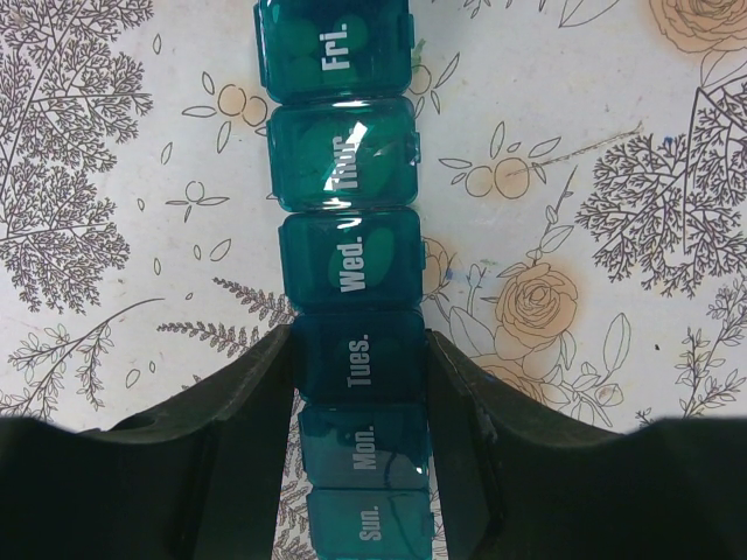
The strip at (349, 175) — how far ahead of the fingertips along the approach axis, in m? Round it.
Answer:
0.02 m.
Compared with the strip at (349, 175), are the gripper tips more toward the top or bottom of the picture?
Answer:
Bottom.
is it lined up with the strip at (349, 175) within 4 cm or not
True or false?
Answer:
False.
